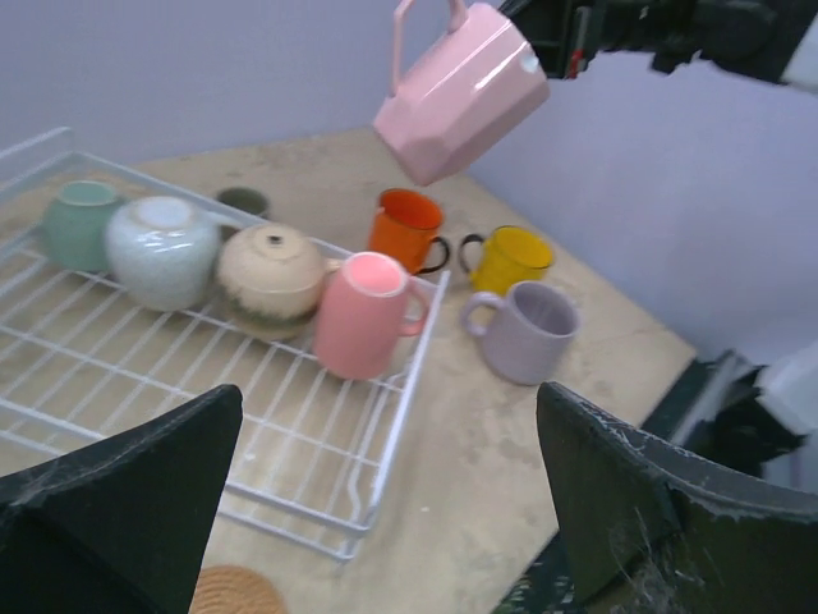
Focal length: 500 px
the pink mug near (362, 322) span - 12 cm
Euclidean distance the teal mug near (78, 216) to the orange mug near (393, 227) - 33 cm
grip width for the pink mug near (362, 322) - 8 cm
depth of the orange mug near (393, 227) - 62 cm
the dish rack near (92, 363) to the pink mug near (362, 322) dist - 26 cm
